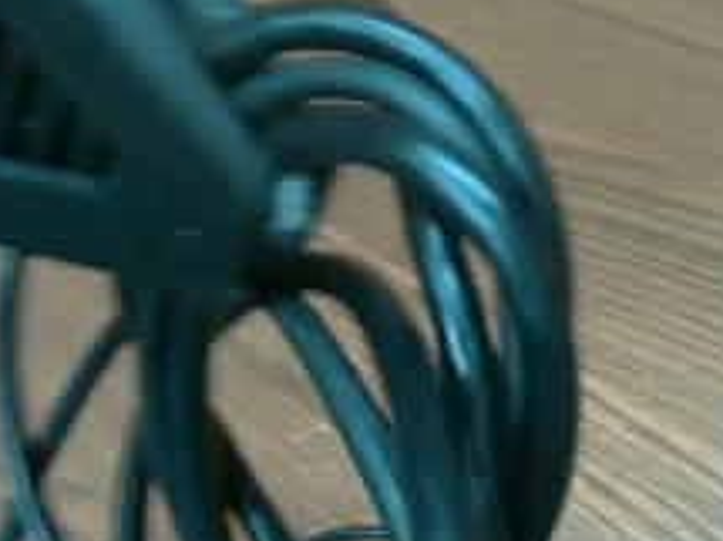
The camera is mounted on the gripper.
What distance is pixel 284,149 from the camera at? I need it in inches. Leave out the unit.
4.1
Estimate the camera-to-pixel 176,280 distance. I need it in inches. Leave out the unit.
4.2
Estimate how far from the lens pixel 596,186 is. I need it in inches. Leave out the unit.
20.6
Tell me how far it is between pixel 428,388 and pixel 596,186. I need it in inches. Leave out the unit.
17.2
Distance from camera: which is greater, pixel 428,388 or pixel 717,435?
pixel 717,435
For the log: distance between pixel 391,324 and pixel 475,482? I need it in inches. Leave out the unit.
0.7
